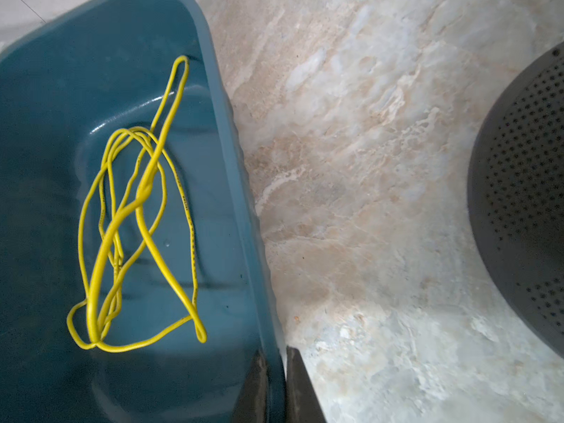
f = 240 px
Query: Is it true that the dark grey perforated spool at <556, 274> is anywhere but the left half of the image?
Result: Yes.
Query: A person stands in front of the camera, facing it. Which of their hands, left or right, is nearer to the dark grey perforated spool at <556, 274>?
Result: Left.
